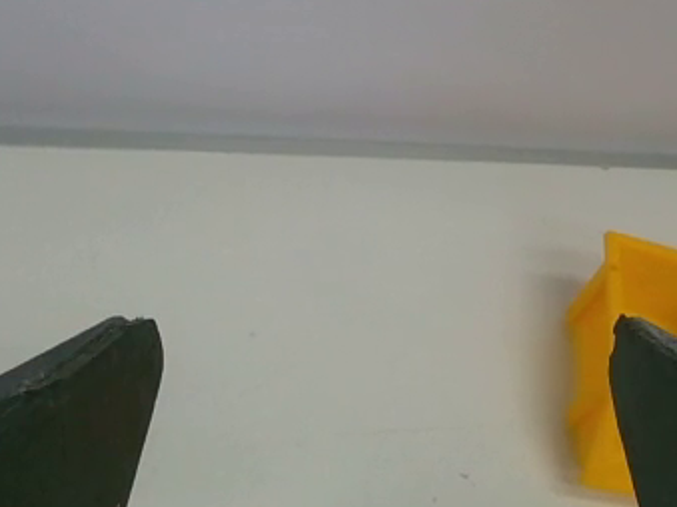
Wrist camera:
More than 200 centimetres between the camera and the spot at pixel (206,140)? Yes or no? no
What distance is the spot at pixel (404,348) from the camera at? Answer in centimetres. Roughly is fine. 57 centimetres
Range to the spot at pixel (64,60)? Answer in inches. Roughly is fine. 24 inches
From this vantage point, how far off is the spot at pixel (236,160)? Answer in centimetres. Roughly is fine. 66 centimetres
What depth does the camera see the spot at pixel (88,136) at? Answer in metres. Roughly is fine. 0.65 metres
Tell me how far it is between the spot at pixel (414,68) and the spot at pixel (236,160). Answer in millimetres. 167 millimetres
